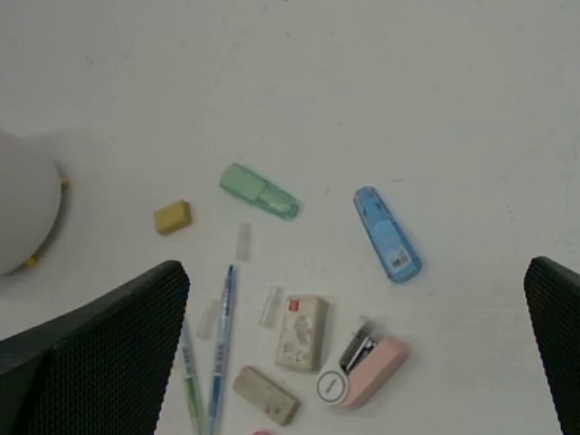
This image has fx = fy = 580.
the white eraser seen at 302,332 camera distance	45 cm
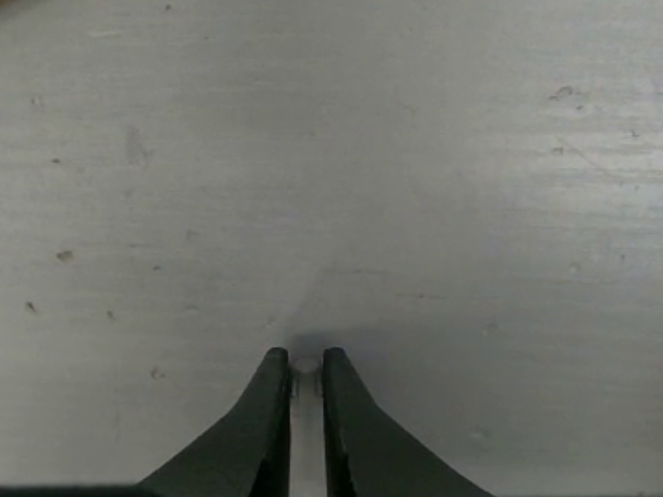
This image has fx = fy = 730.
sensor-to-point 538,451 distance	15 cm
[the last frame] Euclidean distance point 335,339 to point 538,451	5 cm
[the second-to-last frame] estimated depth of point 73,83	72 cm
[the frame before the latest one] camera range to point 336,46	55 cm
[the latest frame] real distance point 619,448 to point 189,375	9 cm
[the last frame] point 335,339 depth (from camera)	15 cm
